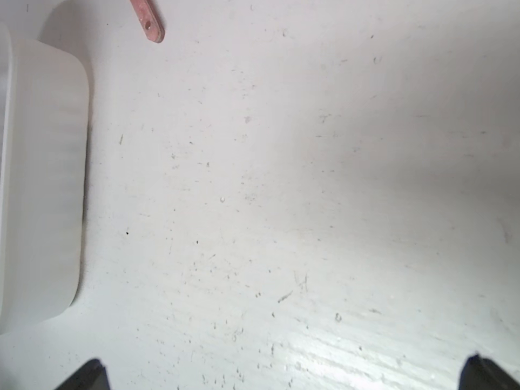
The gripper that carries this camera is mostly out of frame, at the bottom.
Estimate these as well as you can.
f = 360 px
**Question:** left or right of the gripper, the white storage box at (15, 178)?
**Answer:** Should be left.

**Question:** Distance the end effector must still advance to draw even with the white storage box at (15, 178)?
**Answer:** The white storage box at (15, 178) is 0.172 meters ahead.

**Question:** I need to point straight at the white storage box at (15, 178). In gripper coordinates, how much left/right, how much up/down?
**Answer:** To line the gripper up with the white storage box at (15, 178) in its own frame, it should move 0.201 meters to the left and 0.037 meters down.

